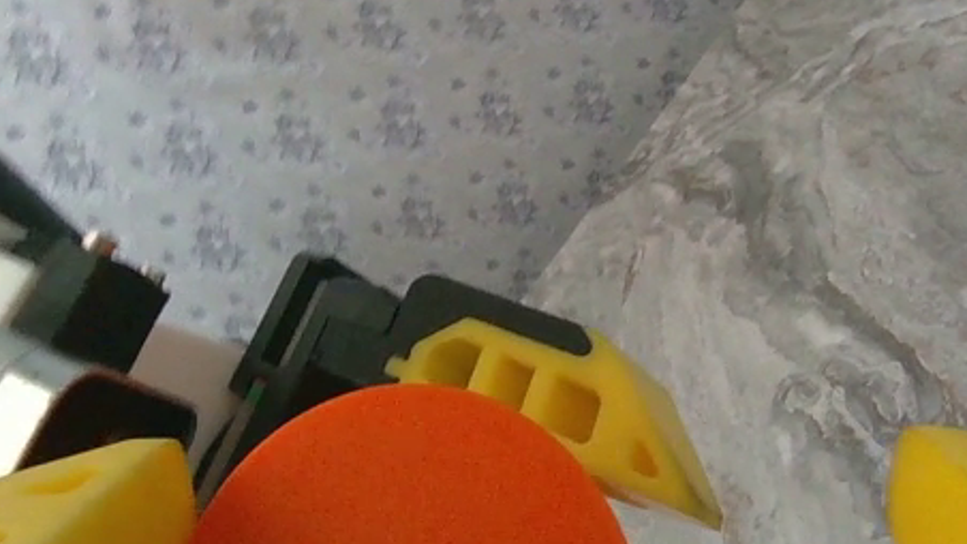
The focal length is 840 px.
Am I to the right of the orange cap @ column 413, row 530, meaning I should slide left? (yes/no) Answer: Yes
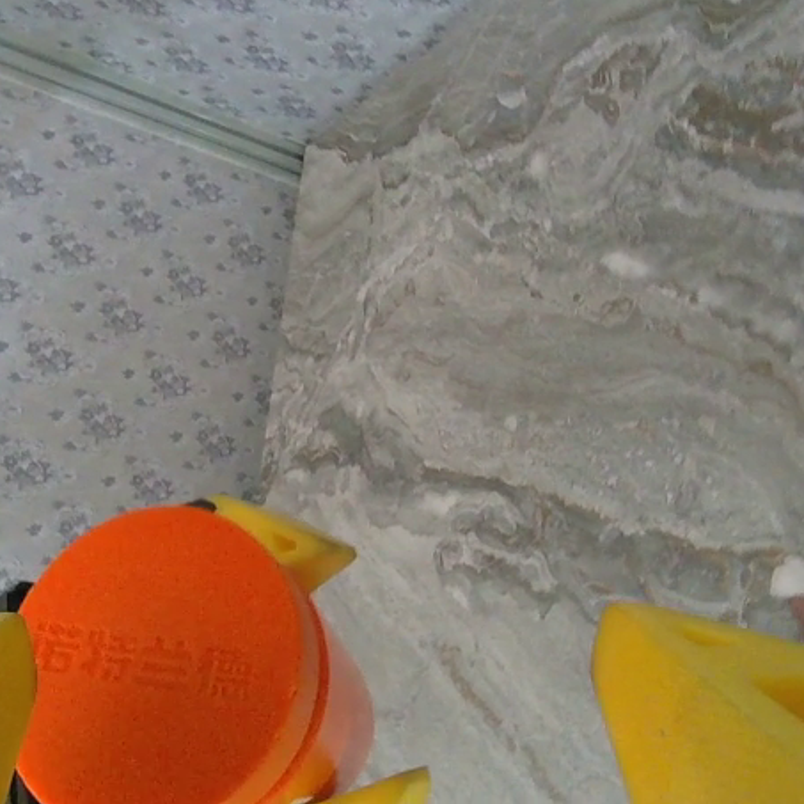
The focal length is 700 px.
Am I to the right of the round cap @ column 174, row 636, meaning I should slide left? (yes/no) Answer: Yes
